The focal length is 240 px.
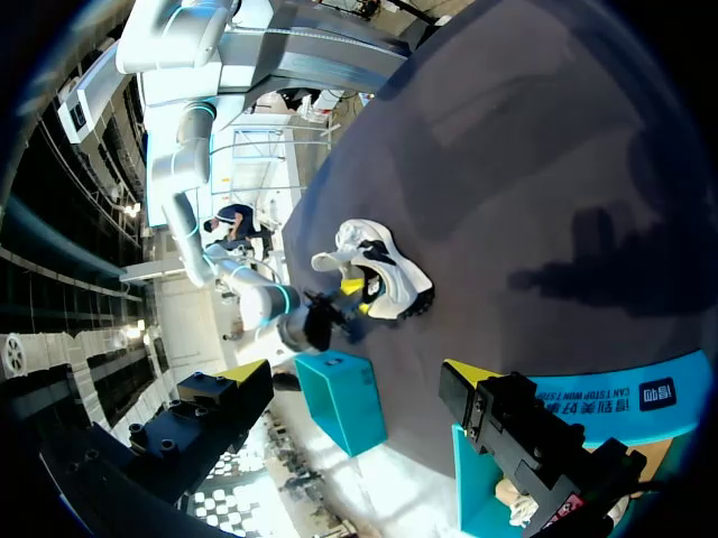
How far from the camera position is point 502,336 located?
0.309 m

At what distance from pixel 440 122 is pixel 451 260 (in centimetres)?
24.8

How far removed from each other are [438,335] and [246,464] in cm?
845.7

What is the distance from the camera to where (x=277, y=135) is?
313.5 cm

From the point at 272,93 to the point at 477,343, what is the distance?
3.296m

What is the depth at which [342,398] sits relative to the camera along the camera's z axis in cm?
58.7

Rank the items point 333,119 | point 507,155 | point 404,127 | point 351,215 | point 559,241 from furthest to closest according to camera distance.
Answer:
point 333,119
point 351,215
point 404,127
point 507,155
point 559,241

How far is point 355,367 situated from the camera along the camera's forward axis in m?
0.634

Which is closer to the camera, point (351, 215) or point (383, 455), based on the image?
point (351, 215)

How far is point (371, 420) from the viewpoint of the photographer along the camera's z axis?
617mm

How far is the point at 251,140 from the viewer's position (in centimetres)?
300.1

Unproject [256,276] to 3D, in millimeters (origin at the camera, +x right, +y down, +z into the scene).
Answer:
(-258, 5, 568)

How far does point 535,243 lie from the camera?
250mm

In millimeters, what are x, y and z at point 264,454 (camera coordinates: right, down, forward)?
(-3096, 5996, 5743)

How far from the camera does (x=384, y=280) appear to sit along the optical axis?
0.430m

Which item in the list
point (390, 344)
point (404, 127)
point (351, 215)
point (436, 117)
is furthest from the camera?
point (351, 215)

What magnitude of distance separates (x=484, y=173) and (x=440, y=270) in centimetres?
18.6

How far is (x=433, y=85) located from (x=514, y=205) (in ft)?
0.897

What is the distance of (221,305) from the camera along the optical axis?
5788mm

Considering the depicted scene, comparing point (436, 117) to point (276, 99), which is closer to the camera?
point (436, 117)

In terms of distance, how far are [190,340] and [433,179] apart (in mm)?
7158

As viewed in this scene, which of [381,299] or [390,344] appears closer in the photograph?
[381,299]

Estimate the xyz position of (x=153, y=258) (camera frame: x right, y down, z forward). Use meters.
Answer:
(-5.606, -0.438, 4.711)
